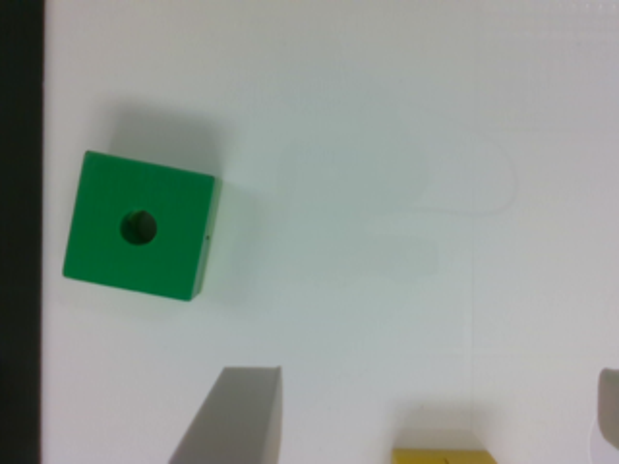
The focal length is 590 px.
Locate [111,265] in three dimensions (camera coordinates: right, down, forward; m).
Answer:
(-0.092, 0.016, 0.273)

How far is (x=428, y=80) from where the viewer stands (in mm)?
300

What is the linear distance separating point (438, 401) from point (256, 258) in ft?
0.391

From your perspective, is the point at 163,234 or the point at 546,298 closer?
the point at 163,234

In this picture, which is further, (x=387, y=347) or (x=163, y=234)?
(x=387, y=347)

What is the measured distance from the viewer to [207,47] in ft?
0.980

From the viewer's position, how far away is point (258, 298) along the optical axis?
304 mm

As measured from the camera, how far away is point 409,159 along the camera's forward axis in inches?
11.89

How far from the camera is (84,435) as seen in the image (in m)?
0.305

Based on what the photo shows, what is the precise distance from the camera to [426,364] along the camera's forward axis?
306mm

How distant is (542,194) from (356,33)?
0.124 metres

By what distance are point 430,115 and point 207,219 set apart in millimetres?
124

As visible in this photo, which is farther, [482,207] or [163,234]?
[482,207]

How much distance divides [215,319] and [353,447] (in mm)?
97

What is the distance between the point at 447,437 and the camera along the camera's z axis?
30.8 cm

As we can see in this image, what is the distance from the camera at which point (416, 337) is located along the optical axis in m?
0.305

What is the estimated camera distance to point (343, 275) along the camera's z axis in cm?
30.4

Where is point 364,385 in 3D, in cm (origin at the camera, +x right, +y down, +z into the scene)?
(2.8, 8.0, 30.6)

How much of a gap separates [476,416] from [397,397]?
42mm

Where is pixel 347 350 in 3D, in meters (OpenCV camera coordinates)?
(0.019, 0.062, 0.305)

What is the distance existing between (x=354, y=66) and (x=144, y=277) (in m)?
0.146
